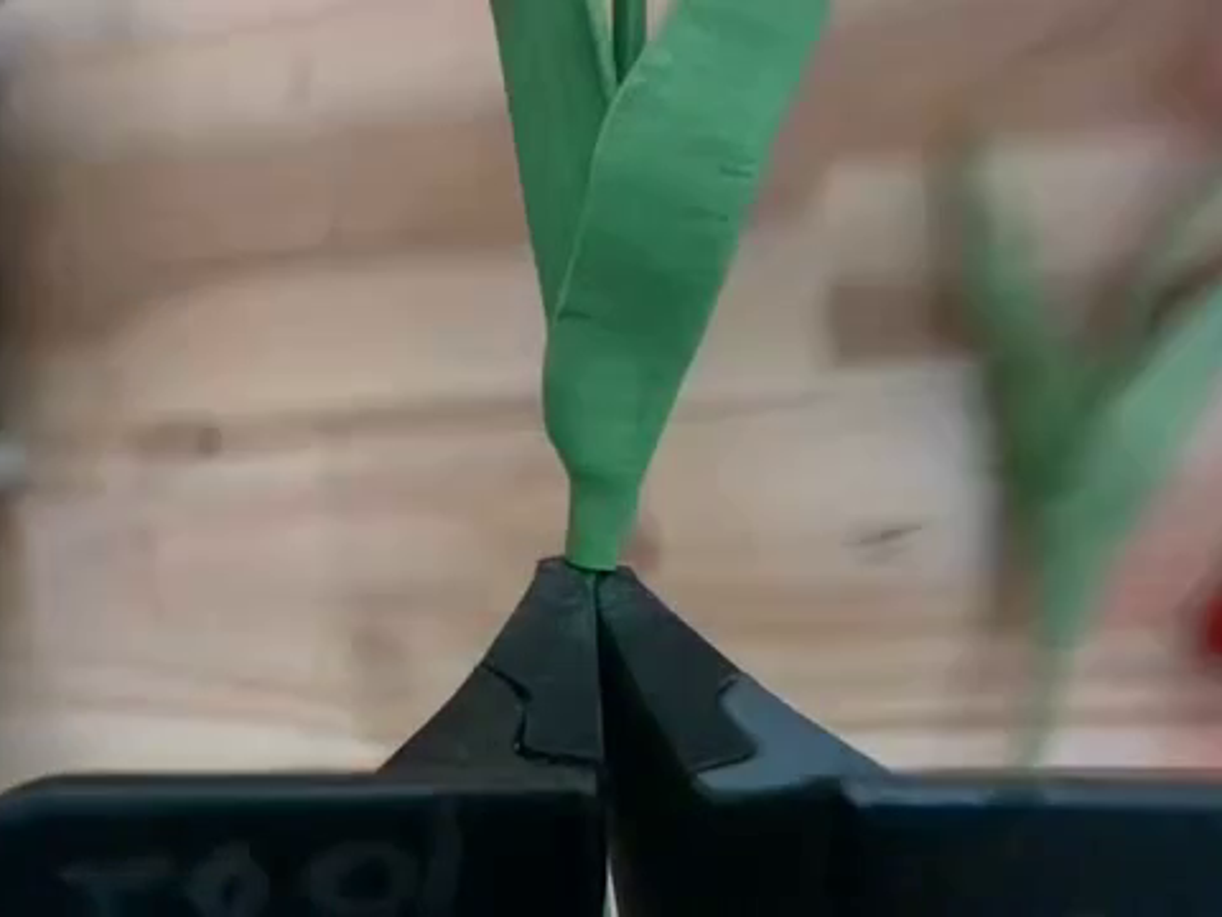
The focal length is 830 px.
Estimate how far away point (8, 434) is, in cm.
21.4
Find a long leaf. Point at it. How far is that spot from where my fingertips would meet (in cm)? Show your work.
Where the fingertips would meet: at (596, 609), depth ~ 11.0 cm
Long leaf: at (703, 98), depth ~ 9.2 cm
Forward = object depth - fingertip depth = 9.2 - 11.0 = -1.8 cm
Right of the fingertips ~ 1.1 cm
Down from the fingertips ~ -6.0 cm
Distance = sqrt(forward**2 + right**2 + down**2) = sqrt((-1.8)**2 + 1.1**2 + (-6.0)**2) = 6.4 cm
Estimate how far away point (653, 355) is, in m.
0.100
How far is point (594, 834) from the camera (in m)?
0.036
